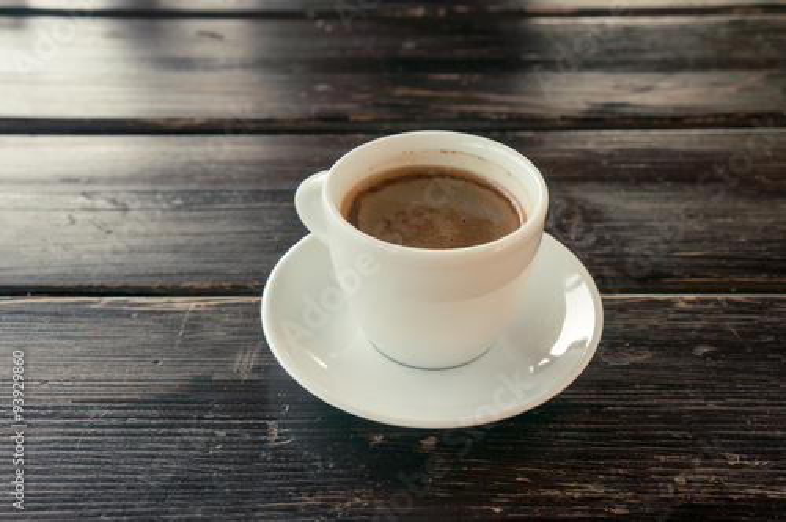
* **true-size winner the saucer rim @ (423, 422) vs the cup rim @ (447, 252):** The saucer rim.
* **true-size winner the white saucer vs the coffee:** The white saucer.
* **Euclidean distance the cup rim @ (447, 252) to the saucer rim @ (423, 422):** 6.2 centimeters.
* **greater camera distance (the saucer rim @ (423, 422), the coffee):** The coffee.
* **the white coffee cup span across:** 8.7 centimeters.
